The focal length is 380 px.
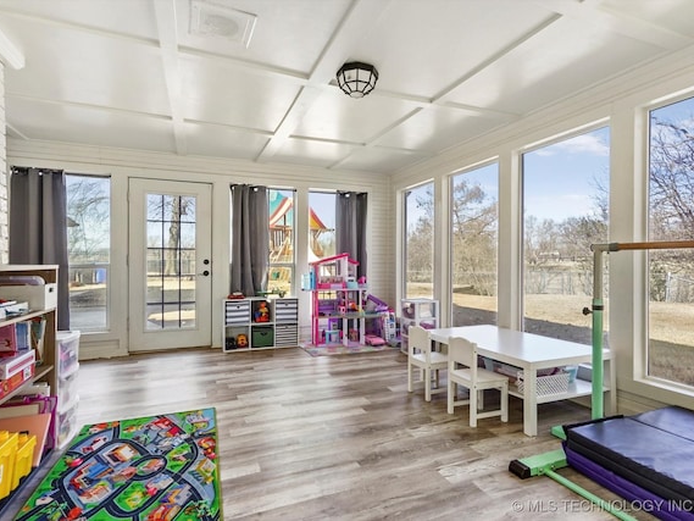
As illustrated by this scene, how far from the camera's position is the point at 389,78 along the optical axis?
2812 millimetres

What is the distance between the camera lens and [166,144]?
4428 mm

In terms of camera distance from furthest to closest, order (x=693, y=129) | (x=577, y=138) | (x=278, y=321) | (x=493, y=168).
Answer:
(x=278, y=321) → (x=493, y=168) → (x=577, y=138) → (x=693, y=129)

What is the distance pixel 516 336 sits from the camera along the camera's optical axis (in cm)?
336

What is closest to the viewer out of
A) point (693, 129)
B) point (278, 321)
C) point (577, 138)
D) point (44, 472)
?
point (44, 472)

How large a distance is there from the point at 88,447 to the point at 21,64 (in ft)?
8.31

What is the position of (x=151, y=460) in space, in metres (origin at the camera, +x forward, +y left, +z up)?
(2.17, 1.13, -1.16)

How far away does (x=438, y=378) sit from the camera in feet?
11.4

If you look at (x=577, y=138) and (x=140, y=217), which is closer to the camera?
(x=577, y=138)

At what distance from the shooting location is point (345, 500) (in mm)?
1837

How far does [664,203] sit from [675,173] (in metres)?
0.20

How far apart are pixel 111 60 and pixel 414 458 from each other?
3.20 m

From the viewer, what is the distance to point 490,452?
2.31 meters

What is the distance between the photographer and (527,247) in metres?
3.75

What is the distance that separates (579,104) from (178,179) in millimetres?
4451

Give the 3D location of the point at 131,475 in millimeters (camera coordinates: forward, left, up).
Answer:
(2027, 1169, -1162)

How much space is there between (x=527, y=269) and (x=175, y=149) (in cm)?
425

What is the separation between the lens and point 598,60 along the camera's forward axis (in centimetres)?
255

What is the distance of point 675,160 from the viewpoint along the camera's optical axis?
2.63 meters

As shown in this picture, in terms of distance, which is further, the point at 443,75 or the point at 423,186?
the point at 423,186

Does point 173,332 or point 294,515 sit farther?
point 173,332

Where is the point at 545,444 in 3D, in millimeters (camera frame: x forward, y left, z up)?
(2398, -1255, -1164)

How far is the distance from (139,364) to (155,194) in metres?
2.10
